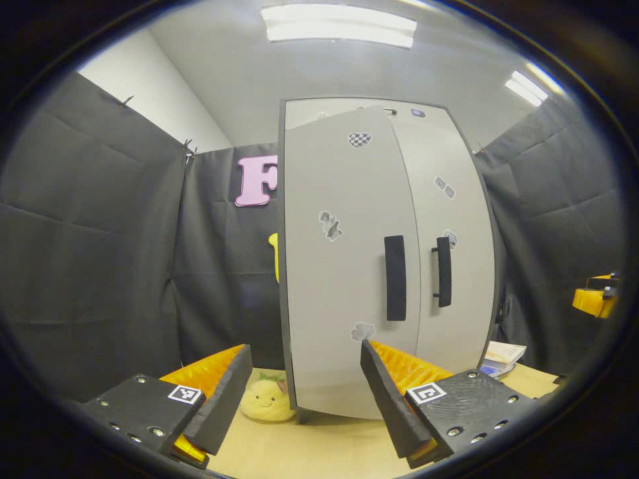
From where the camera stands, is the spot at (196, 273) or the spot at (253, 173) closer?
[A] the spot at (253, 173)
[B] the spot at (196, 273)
B
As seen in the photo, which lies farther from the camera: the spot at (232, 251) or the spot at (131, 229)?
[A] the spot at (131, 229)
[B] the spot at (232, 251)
B
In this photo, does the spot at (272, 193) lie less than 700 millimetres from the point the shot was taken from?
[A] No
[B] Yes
A
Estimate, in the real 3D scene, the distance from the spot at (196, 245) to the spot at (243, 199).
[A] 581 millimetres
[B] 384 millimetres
B
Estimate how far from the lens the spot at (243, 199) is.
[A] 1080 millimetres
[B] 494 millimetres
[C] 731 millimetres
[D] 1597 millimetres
A
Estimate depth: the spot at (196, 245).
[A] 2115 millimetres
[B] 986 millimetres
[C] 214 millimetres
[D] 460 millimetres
B
